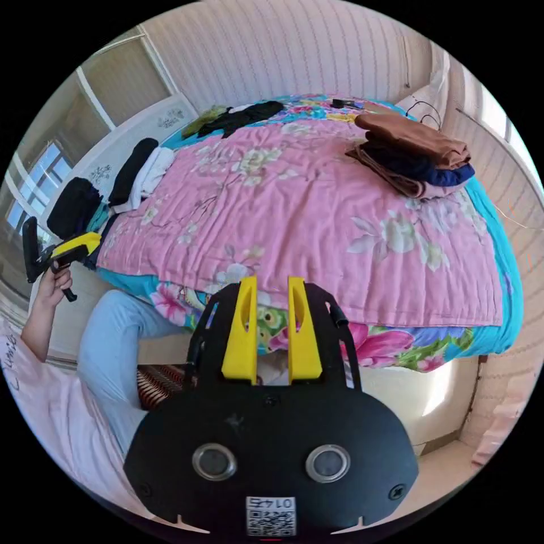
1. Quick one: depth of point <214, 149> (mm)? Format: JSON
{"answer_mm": 491}
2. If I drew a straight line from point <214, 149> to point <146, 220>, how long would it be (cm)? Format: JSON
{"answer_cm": 38.7}
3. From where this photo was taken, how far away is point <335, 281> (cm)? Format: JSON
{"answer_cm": 21.5}
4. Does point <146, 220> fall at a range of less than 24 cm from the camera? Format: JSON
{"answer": false}
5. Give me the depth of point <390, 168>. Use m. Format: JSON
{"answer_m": 0.229}
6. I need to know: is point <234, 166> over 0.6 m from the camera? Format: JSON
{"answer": false}
